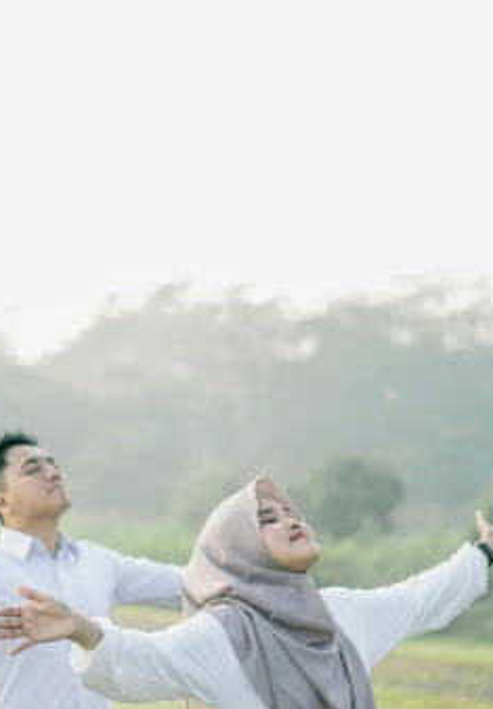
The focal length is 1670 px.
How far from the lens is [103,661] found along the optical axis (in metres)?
2.48

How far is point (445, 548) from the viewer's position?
10.0 m

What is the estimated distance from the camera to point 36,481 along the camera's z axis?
334 centimetres

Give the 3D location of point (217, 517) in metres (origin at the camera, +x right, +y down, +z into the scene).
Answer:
(-0.05, 0.27, 2.76)

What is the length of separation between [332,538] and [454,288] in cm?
185

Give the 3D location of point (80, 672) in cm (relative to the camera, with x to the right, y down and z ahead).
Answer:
(-25, 47, 251)

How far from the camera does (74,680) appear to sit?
326cm

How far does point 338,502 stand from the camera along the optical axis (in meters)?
10.1

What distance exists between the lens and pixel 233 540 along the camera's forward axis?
2.73 meters

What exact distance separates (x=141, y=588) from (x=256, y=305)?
22.7ft

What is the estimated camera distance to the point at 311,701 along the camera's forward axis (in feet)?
8.71

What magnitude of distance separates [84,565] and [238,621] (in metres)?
0.85

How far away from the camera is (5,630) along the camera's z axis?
7.86 ft

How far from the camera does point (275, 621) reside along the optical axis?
269 cm

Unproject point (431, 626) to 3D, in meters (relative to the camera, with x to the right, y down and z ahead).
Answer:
(0.33, 0.48, 3.05)

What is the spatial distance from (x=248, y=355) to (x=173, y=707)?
273 cm

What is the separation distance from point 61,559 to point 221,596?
2.53 feet
